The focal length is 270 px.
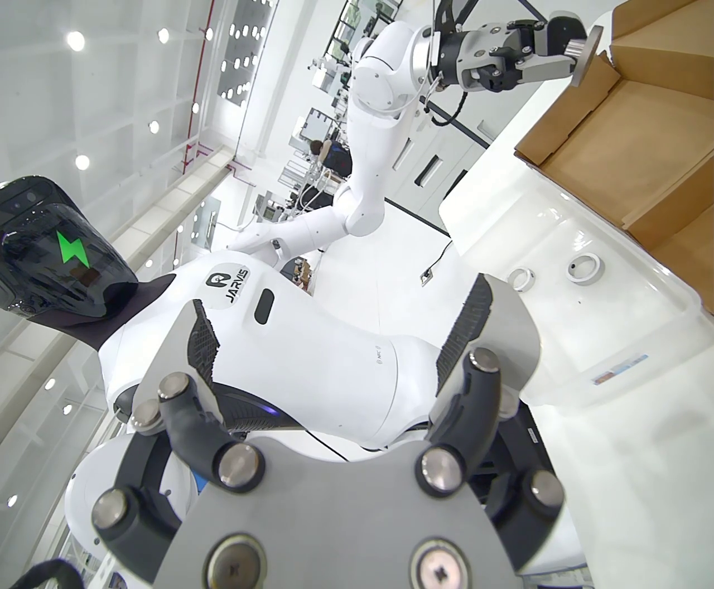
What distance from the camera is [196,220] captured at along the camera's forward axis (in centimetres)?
515.1

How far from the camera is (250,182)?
15.936 feet

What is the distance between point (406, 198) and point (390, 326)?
142.4 centimetres

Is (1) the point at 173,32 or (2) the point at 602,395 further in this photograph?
(1) the point at 173,32

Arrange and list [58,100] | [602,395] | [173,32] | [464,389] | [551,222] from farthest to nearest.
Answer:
[173,32] → [58,100] → [551,222] → [602,395] → [464,389]

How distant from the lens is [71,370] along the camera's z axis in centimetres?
333.3

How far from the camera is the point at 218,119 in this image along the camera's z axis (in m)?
4.490

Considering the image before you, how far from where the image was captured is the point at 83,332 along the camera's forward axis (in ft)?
1.301

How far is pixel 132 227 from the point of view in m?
3.913

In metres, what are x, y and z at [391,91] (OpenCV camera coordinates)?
(0.069, -0.278, 0.372)

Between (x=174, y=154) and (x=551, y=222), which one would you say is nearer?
(x=551, y=222)

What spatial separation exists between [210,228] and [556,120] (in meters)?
5.644

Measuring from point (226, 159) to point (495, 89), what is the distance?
5.414 meters

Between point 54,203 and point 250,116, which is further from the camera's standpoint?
point 250,116

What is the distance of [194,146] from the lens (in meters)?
4.563

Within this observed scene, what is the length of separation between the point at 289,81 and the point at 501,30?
4.894 meters

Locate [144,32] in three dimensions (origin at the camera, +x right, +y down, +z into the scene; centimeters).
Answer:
(-248.6, -321.4, 309.4)

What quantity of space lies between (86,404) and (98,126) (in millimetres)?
3897

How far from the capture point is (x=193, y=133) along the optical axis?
4470mm

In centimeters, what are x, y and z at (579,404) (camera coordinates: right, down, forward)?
(31.6, 15.7, 33.3)

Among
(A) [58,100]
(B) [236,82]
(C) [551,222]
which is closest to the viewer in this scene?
(C) [551,222]

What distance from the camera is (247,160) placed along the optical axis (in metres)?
4.689

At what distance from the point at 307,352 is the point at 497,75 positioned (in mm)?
425
